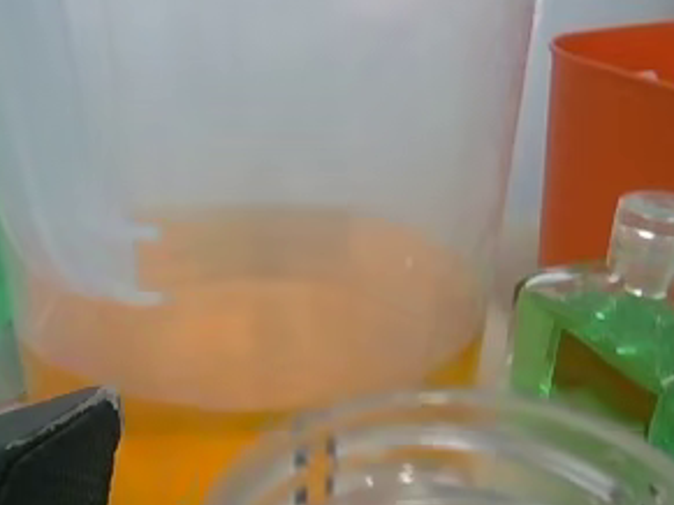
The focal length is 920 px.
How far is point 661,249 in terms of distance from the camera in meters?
0.304

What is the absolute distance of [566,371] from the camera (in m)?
0.317

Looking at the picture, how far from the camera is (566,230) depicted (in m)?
0.430

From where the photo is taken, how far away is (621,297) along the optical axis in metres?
0.313

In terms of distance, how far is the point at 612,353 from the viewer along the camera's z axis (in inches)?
11.75
